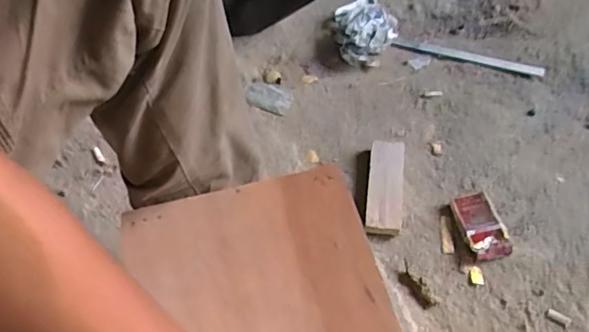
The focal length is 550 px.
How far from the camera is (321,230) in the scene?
1.684ft

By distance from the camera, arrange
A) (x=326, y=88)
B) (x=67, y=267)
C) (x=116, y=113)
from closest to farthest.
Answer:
1. (x=67, y=267)
2. (x=116, y=113)
3. (x=326, y=88)

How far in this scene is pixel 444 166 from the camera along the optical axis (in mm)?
854

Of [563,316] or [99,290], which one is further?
[563,316]

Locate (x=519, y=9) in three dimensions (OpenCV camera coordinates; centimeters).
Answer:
(44.6, -31.1, 109.5)

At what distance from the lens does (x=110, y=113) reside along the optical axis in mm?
453

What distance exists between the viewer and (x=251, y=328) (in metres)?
0.453

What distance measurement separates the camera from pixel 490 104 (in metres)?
0.924

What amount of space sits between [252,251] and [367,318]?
0.116 meters

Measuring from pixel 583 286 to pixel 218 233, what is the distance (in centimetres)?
50.6

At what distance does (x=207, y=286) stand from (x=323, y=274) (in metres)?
0.103

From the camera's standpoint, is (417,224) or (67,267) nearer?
(67,267)

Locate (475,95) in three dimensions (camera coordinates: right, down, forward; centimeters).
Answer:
(30.9, -12.1, 94.3)

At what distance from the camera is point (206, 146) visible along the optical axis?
1.689 feet

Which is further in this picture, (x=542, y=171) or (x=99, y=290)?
(x=542, y=171)

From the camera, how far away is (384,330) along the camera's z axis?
1.499ft

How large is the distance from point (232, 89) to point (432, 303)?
392 mm

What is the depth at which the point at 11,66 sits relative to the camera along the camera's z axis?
1.072 ft

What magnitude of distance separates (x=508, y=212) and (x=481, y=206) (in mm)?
48

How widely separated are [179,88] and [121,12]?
11.3 cm

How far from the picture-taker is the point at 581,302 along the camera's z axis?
0.709m

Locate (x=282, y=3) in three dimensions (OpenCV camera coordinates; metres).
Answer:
(-0.020, -0.282, 0.957)

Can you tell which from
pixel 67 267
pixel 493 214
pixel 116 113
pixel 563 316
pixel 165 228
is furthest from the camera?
pixel 493 214
